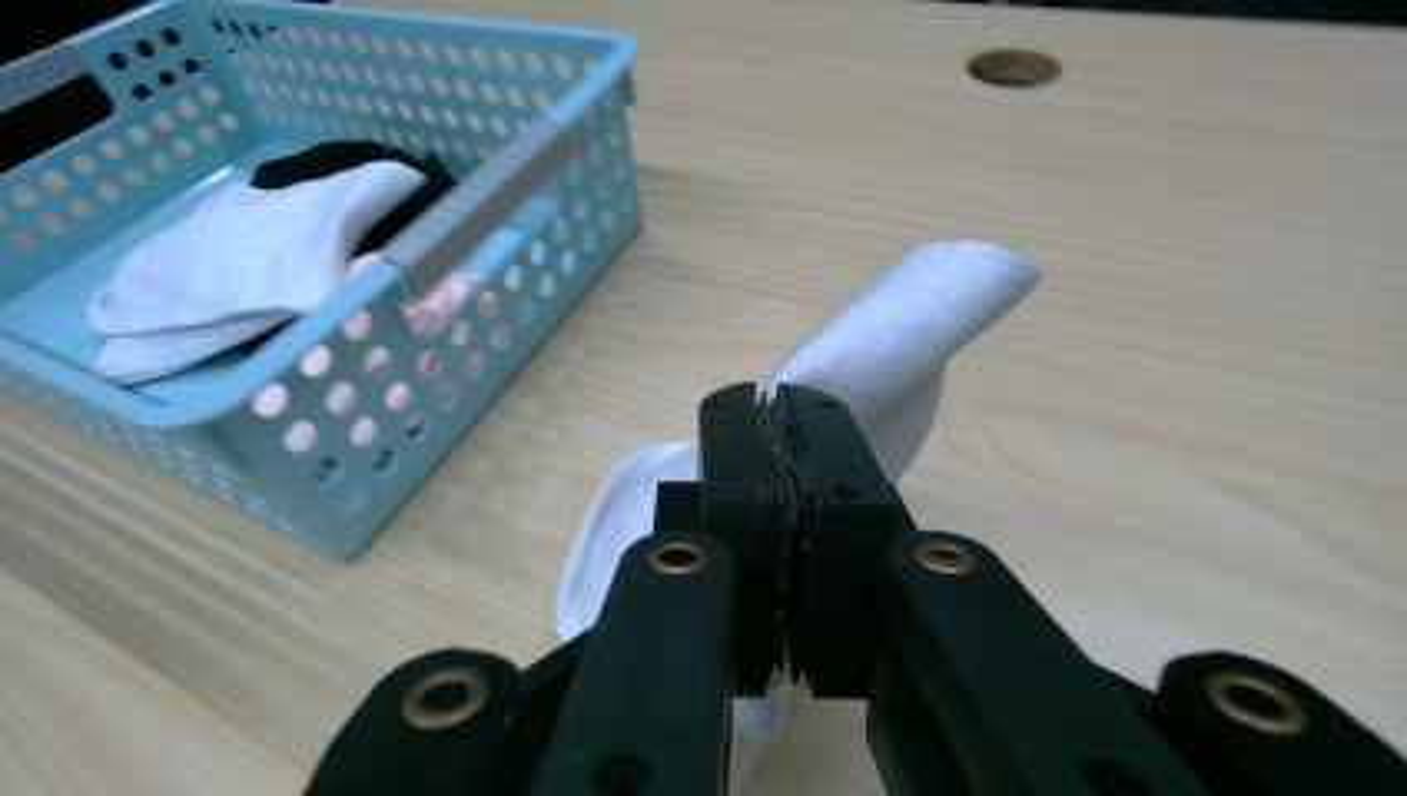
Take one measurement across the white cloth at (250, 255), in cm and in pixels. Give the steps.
True size ≈ 14.9 cm
Edges: (98, 328), (419, 176)
Size in the image = √((419 - 98)² + (328 - 176)²) = 355 px
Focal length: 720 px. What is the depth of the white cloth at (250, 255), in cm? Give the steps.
Distance from the camera = focal length · true size / size in the image = 720 · 14.9 / 355 = 30.2 cm
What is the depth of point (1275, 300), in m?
0.263
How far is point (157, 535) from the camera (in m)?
0.244
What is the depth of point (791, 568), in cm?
8.4
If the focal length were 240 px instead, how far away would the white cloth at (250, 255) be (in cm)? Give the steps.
Distance from the camera = focal length · true size / size in the image = 240 · 14.9 / 355 = 10.1 cm
